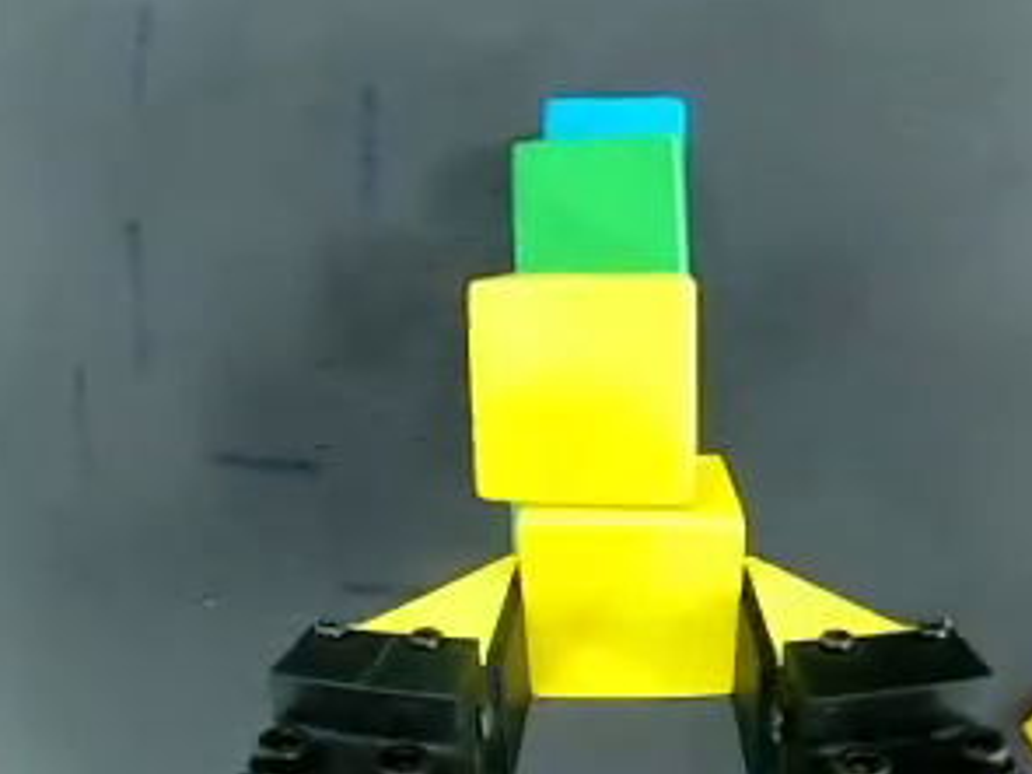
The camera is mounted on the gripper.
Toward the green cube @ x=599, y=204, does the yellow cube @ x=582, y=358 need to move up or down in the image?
Up

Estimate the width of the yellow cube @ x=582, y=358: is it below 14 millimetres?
No

